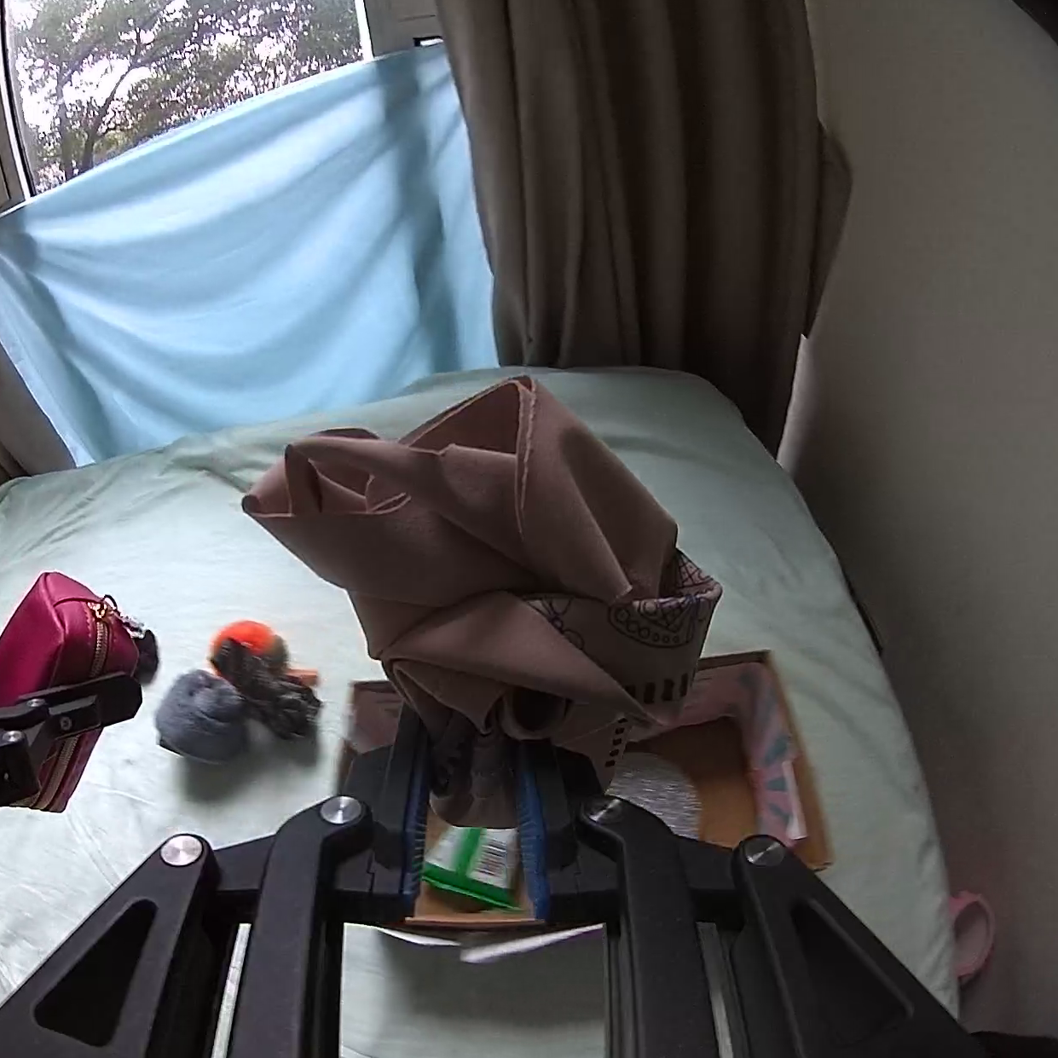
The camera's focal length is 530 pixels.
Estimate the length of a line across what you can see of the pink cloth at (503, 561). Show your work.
Real span ≈ 5.9 cm
Edge pixels: (383, 663), (621, 463)
Apparent span = sqrt((621 - 383)^2 + (663 - 463)^2) = 311 px
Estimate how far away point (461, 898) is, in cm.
34.1
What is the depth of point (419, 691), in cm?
10.1
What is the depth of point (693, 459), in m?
0.627
